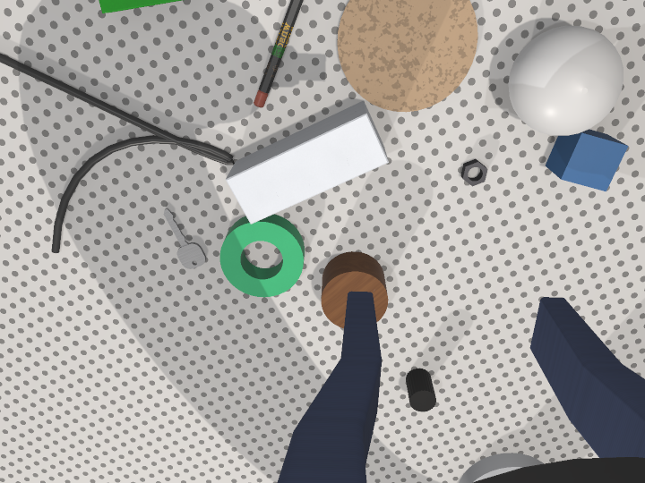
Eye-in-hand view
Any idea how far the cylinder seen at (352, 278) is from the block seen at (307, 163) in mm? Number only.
95

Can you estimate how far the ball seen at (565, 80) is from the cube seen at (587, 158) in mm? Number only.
72

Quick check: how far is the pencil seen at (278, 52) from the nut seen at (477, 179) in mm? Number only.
166

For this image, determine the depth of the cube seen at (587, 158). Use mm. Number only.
388

